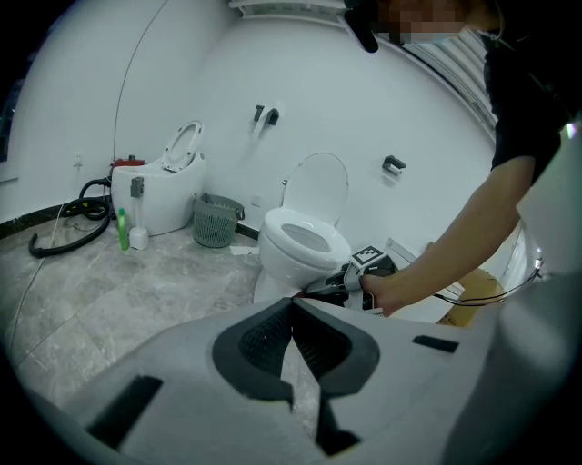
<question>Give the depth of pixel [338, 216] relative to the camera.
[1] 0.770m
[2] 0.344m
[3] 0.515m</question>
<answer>[1]</answer>
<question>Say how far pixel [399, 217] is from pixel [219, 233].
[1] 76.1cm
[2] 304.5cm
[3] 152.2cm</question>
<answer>[3]</answer>
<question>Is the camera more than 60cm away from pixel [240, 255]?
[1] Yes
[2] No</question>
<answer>[1]</answer>
